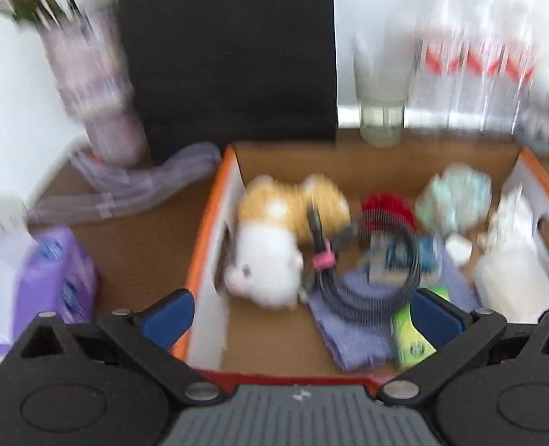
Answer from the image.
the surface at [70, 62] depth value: 34.9 centimeters
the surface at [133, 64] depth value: 36.3 centimeters
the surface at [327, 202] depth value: 30.8 centimeters
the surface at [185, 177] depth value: 41.9 centimeters
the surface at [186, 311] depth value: 13.0 centimeters
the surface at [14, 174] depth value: 64.6 centimeters
